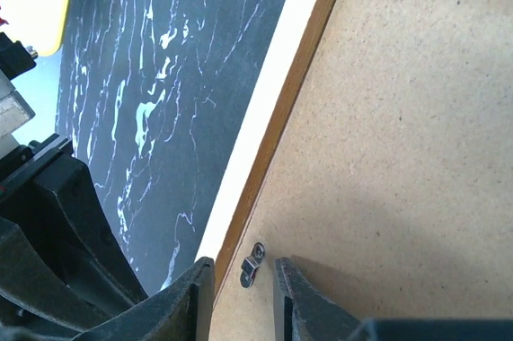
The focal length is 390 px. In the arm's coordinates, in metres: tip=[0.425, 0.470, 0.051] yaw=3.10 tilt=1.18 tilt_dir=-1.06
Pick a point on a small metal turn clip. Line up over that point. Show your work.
Small metal turn clip: pixel (252, 264)
Where the gripper would land: (272, 262)
Offset right in the picture ≈ -0.012 m
Offset up in the picture ≈ -0.001 m
Picture right, in the arm's axes = (cos(yaw), sin(yaw)) = (cos(3.10), sin(3.10)) = (-0.999, 0.042)
Picture up, in the arm's axes = (-sin(yaw), cos(yaw)) = (-0.042, -0.999)
Move = offset right × picture right + offset up × picture up = -0.012 × (-0.999, 0.042) + (-0.001) × (-0.042, -0.999) = (0.012, 0.000) m
Target = tip + move = (0.425, 0.470) + (0.012, 0.000) = (0.437, 0.470) m
Length of the move = √(0.012² + 0.000²) = 0.012 m
Lined up before the move (within 0.02 m)? 0.012 < 0.02, so yes
